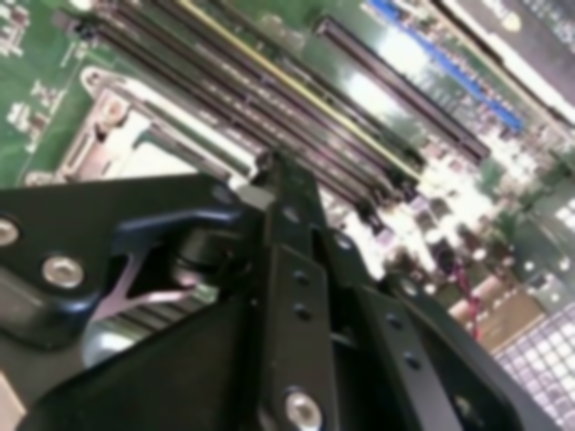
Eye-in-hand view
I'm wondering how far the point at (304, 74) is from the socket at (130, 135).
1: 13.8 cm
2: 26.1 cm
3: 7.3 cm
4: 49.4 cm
3
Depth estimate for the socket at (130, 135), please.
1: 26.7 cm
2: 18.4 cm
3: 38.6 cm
2
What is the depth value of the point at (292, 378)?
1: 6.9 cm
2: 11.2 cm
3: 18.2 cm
1
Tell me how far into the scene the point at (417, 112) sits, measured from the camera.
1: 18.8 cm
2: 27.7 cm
1
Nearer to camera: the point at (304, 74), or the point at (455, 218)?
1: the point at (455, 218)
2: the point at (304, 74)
2
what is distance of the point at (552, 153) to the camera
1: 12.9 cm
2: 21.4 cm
2
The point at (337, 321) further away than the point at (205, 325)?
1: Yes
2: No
1
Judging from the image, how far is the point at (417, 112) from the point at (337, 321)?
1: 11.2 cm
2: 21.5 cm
1
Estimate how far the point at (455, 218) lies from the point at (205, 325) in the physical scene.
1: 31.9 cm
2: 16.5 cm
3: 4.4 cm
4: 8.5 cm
2
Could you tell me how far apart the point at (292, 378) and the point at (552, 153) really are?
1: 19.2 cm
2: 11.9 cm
1
